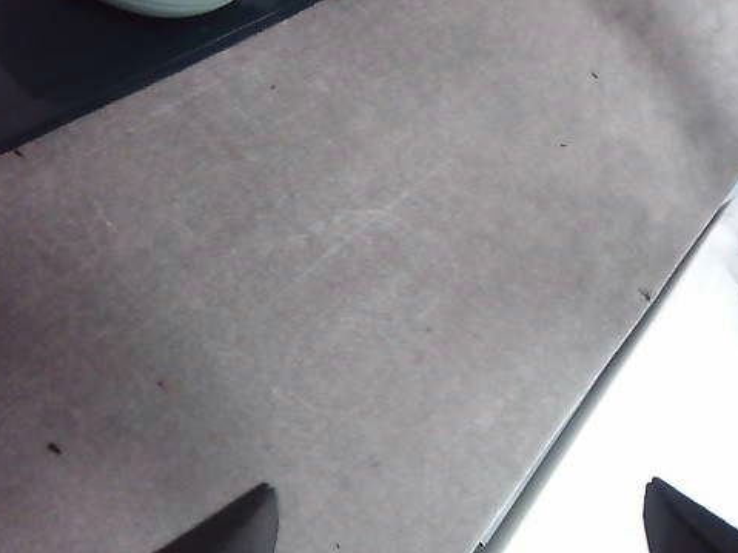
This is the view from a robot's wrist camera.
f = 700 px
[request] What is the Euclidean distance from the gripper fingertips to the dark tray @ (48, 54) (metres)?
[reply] 0.290
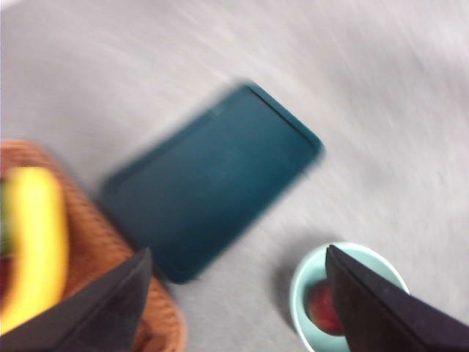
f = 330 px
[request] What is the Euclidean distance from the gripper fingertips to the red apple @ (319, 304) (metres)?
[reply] 0.244
